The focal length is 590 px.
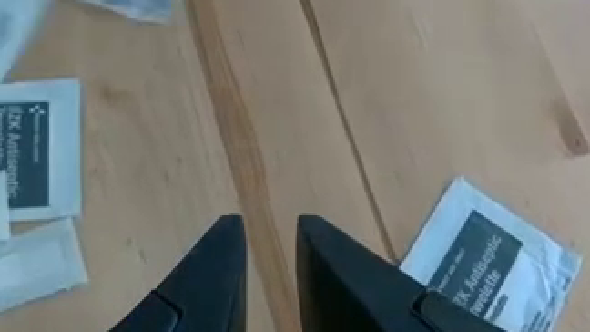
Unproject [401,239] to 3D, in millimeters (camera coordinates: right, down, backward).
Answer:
(35, 25, -206)

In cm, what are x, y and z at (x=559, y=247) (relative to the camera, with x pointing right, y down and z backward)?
(9.0, 2.7, -21.5)

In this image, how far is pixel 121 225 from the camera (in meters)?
0.19

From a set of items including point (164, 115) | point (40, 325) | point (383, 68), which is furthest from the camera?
point (383, 68)

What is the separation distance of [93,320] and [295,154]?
86 mm

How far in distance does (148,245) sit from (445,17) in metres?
0.14

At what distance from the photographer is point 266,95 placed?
21.1 centimetres

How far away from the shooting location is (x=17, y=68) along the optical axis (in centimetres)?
19.7

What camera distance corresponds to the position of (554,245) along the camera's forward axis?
0.21 meters

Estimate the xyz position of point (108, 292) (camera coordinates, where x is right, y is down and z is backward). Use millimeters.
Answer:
(-59, 40, -183)

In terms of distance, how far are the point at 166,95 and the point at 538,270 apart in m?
0.14

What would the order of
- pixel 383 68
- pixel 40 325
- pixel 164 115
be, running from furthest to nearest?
1. pixel 383 68
2. pixel 164 115
3. pixel 40 325

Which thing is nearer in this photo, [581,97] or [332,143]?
[332,143]

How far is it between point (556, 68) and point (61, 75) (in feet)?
0.60

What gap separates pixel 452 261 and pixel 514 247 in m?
0.02

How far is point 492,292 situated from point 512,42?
0.314 feet

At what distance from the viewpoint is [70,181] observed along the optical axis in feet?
0.62

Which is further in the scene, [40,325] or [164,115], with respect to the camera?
[164,115]

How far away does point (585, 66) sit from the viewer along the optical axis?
239 mm

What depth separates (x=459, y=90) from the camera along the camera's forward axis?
22.6cm

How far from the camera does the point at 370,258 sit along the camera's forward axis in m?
0.09

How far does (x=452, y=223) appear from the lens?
210 millimetres
